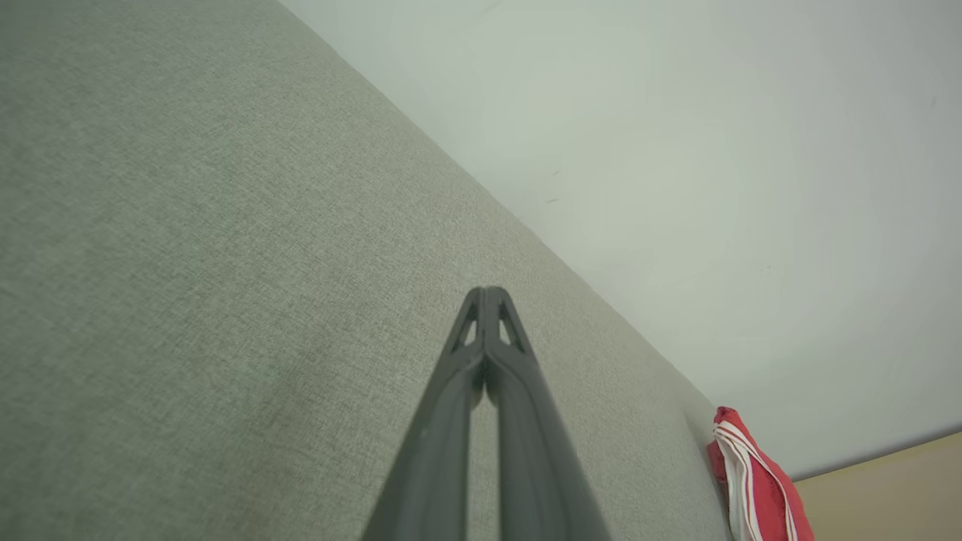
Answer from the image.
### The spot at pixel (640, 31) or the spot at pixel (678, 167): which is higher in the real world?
The spot at pixel (640, 31).

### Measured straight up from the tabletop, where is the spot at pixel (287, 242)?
0.000 meters.

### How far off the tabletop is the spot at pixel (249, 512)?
0.000 meters.

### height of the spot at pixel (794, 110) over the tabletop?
0.275 meters.

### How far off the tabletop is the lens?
0.161 meters.

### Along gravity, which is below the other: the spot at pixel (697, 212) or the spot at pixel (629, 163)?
The spot at pixel (629, 163).

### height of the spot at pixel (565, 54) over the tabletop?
0.099 meters.

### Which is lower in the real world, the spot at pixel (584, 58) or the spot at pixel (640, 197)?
The spot at pixel (640, 197).

